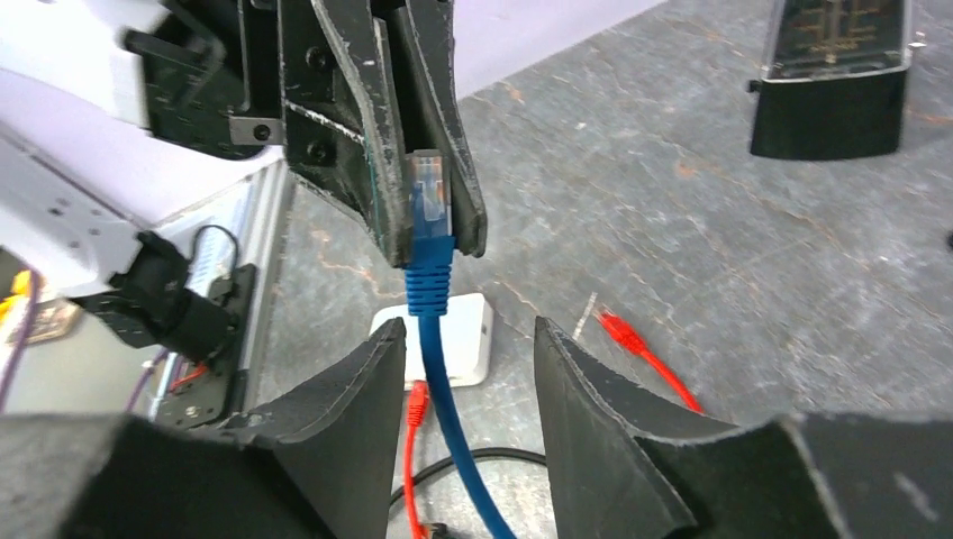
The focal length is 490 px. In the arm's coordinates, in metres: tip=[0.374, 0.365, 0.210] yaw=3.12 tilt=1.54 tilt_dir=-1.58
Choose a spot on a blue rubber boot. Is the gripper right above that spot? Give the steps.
Blue rubber boot: at (428, 276)
Going straight down, the gripper lands at: (470, 327)
Offset right in the image ≈ 0.001 m
Offset up in the image ≈ -0.001 m
Image right, in the arm's axes = (cos(yaw), sin(yaw)) = (cos(3.12), sin(3.12)) = (-1.000, 0.022)
Image up, in the arm's axes = (-sin(yaw), cos(yaw)) = (-0.022, -1.000)
Move = offset right · image right + offset up · image up = 0.001 · (-1.000, 0.022) + (-0.001) · (-0.022, -1.000) = (-0.001, 0.001) m
Target = tip + move = (0.374, 0.365) + (-0.001, 0.001) = (0.373, 0.366) m
Length of the move = √((-0.001)² + 0.001²) = 0.001 m
Lined up (within 0.02 m)? 0.001 < 0.02, so yes
